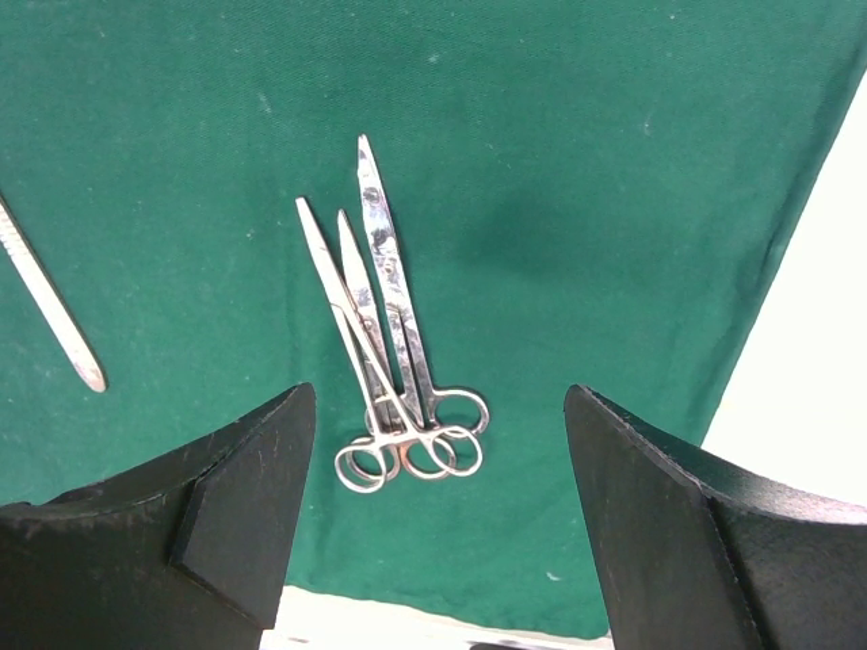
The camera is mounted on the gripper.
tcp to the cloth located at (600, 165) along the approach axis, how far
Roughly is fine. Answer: 8 cm
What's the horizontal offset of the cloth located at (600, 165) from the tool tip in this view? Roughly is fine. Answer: 5 cm to the right
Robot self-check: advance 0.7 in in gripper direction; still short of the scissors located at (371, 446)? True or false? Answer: true
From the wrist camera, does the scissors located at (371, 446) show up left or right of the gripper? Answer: left
